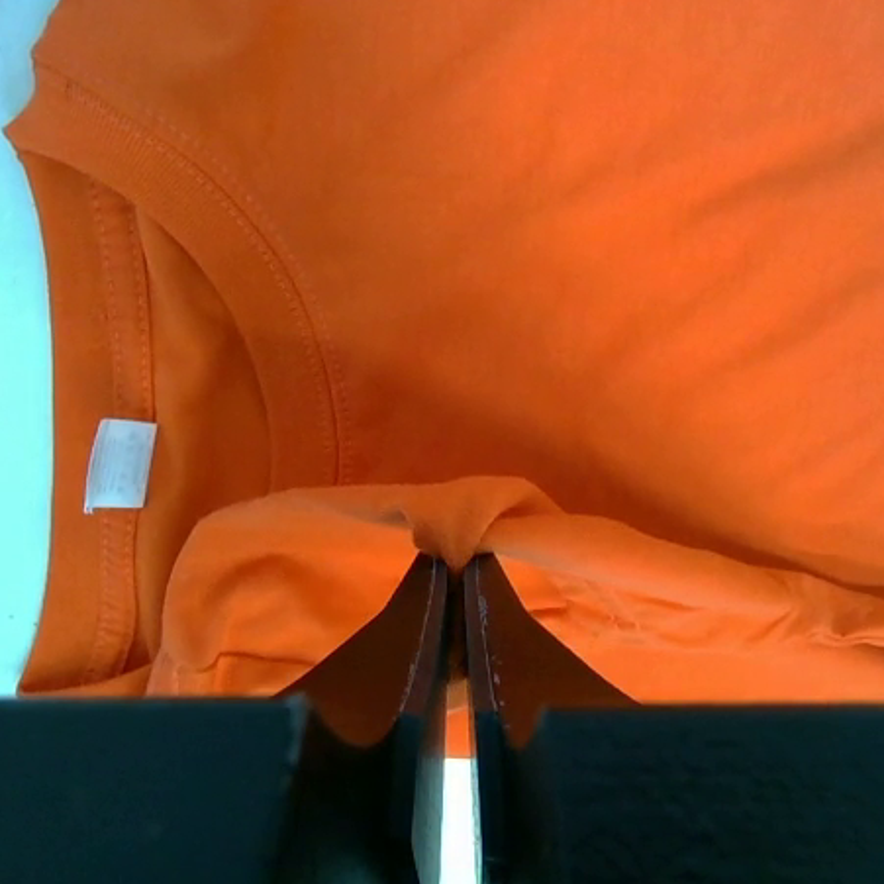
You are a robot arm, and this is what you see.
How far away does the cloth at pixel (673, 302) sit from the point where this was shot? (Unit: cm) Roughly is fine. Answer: Its depth is about 23 cm.
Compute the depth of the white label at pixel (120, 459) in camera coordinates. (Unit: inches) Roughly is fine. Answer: 9 in from the camera.
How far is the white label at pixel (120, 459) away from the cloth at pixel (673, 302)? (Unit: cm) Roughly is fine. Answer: About 17 cm, straight-line.
